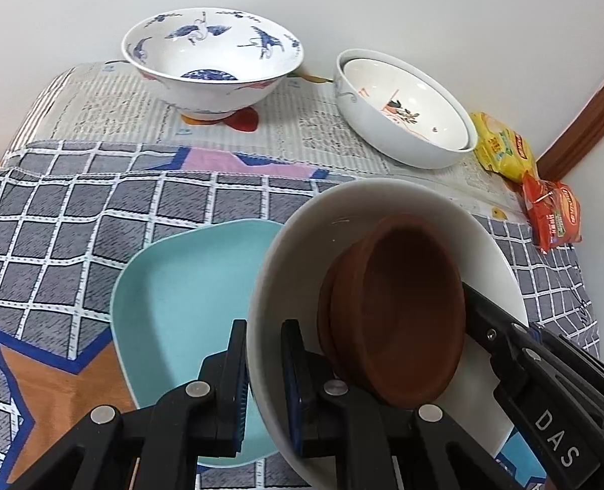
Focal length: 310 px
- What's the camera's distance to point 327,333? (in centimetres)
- 9.9 centimetres
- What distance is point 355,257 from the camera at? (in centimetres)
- 9.4 centimetres
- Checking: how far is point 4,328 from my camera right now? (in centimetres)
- 12.9 centimetres
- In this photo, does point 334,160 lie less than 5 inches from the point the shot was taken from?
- no
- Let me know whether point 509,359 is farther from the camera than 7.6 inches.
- no
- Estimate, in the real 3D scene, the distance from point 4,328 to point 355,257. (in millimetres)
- 222 millimetres
